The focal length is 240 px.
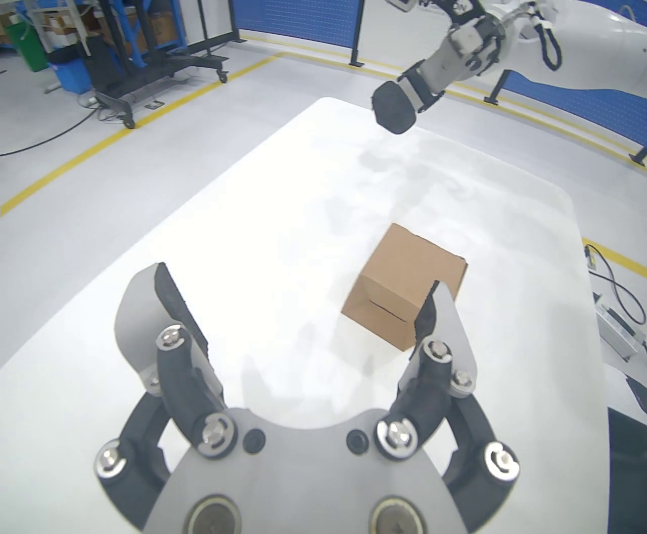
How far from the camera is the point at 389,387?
23.7 cm

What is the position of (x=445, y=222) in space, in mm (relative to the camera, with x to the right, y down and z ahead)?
(215, -77, 377)

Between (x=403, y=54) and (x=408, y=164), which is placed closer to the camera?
(x=408, y=164)

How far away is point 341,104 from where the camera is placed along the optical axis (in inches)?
22.25

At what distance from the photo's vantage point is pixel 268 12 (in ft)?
8.094

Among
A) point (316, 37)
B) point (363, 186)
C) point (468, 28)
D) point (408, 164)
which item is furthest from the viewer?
point (316, 37)

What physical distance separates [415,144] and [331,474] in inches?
23.02

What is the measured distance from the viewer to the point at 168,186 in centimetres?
126.5

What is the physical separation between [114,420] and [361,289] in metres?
0.245

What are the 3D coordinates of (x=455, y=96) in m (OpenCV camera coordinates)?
(1.425, -1.698, 2.237)

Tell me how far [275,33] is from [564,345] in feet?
12.146

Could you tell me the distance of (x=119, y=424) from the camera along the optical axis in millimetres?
195

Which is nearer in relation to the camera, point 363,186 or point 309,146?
point 363,186

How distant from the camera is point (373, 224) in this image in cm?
35.9

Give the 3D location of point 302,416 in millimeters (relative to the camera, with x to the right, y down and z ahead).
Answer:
(-6, 131, 215)

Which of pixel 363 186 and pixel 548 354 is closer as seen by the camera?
pixel 548 354

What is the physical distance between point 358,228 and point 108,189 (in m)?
1.486

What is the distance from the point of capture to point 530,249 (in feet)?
1.207

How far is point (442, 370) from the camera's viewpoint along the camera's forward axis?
0.075m

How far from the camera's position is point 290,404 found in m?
0.219

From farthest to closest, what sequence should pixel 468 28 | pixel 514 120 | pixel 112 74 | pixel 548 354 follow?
pixel 514 120
pixel 112 74
pixel 548 354
pixel 468 28

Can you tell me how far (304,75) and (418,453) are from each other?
2911 millimetres

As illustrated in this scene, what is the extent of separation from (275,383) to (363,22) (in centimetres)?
325.4
